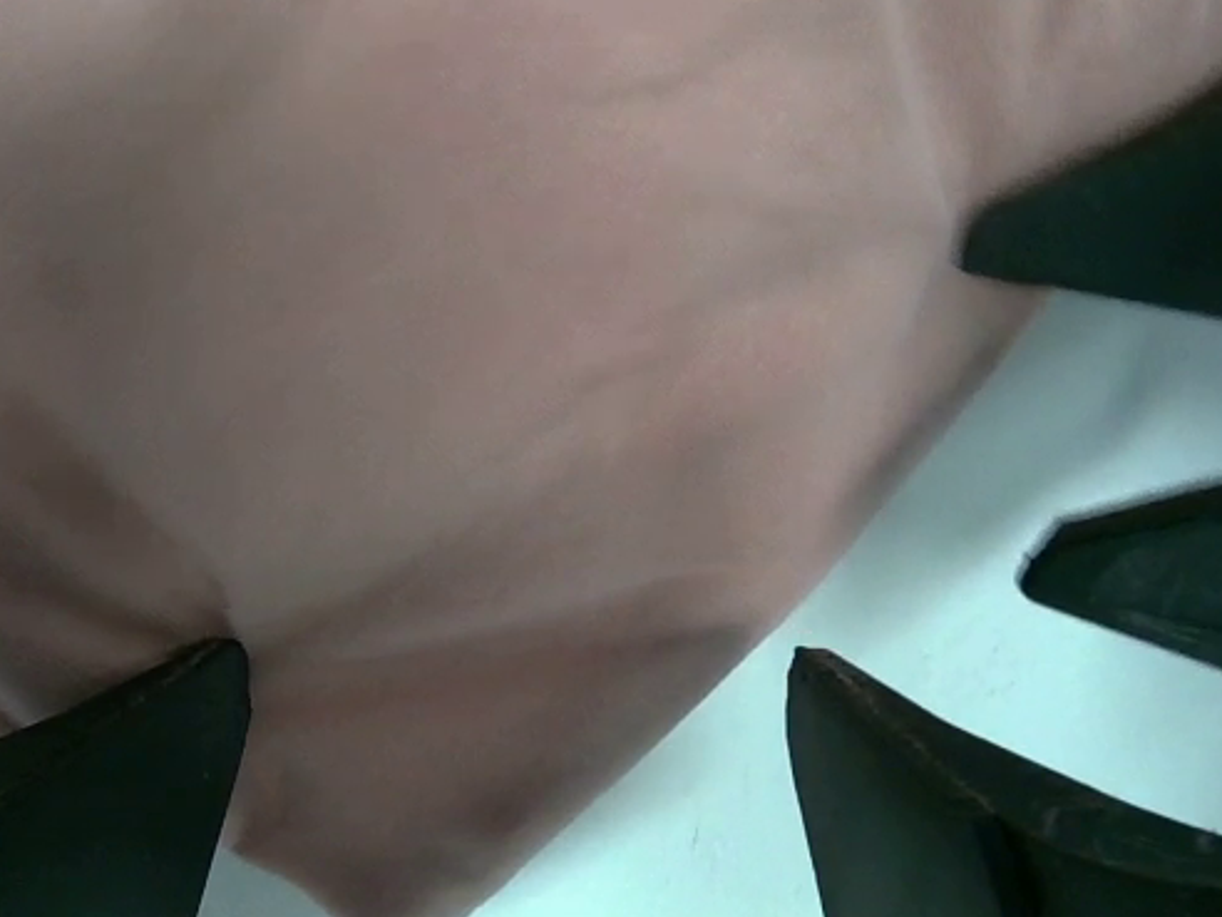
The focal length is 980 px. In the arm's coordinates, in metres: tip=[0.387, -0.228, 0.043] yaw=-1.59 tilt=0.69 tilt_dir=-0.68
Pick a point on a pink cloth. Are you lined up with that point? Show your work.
Pink cloth: pixel (465, 351)
Going straight down, the gripper lands at: (460, 619)
Gap right in the image: about 0.002 m
Gap up in the image: about 0.045 m
Image right, in the arm's axes = (cos(yaw), sin(yaw)) = (cos(-1.59), sin(-1.59)) = (-0.019, -1.000)
Image up, in the arm's axes = (-sin(yaw), cos(yaw)) = (1.000, -0.019)
Move = gap right * image right + gap up * image up = 0.002 * (-0.019, -1.000) + 0.045 * (1.000, -0.019) = (0.045, -0.003) m
New position = tip + move = (0.387, -0.228) + (0.045, -0.003) = (0.432, -0.231) m
Length of the move = sqrt(0.045^2 + (-0.003)^2) = 0.045 m
Lined up (within 0.02 m)? 0.045 >= 0.02, so no
